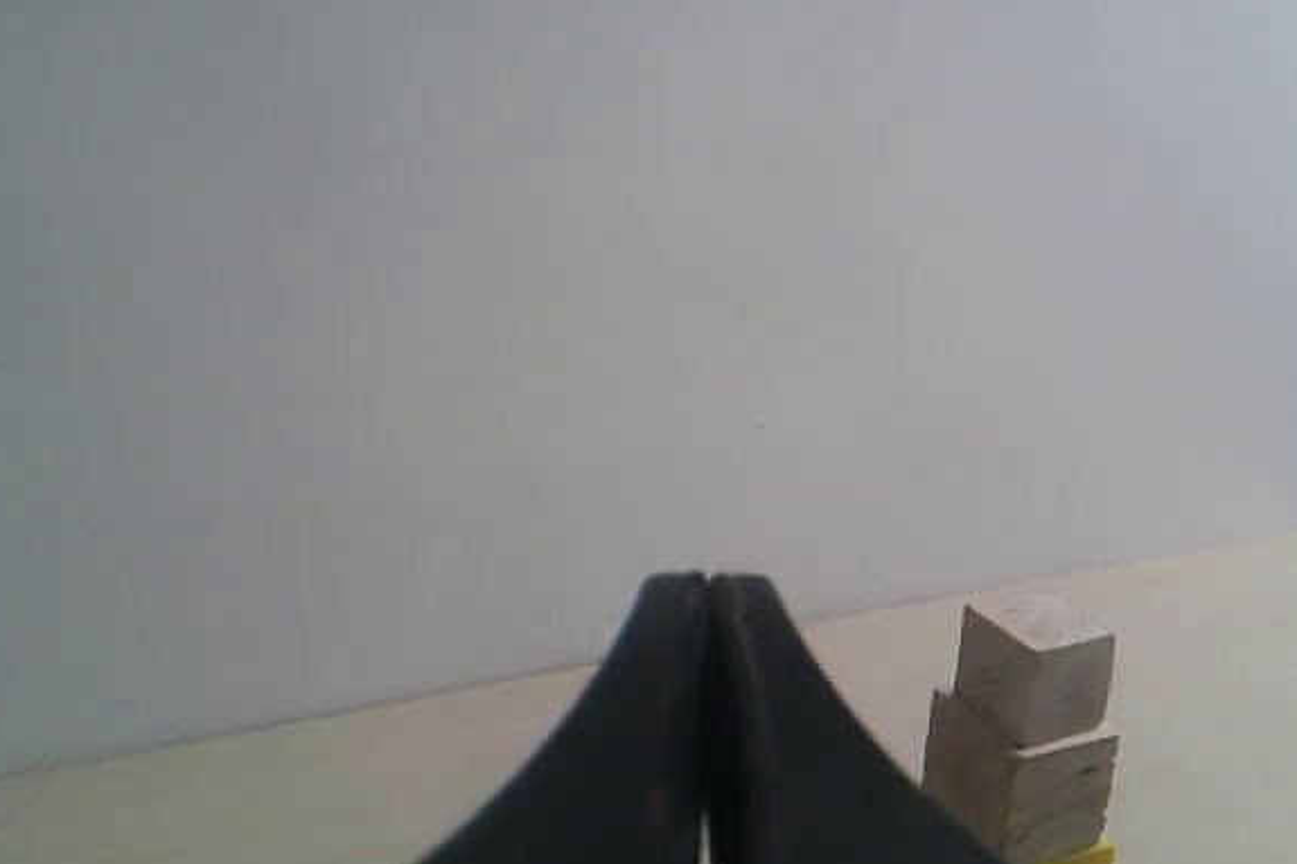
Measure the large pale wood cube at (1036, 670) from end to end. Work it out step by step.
Physical span ~ 5.6 cm
Edges: (959, 660), (1111, 680)
Span in the image = sqrt((1111 - 959)**2 + (680 - 660)**2) = 153 px
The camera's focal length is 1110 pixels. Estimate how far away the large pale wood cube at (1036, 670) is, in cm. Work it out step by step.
Distance = focal length * physical span / span in the image = 1110 * 5.6 / 153 = 40.6 cm
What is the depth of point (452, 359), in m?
0.66
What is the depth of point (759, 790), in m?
0.08
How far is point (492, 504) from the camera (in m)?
0.70
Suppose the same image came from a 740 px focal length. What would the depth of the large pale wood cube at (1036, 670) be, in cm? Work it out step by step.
Distance = focal length * physical span / span in the image = 740 * 5.6 / 153 = 27.1 cm
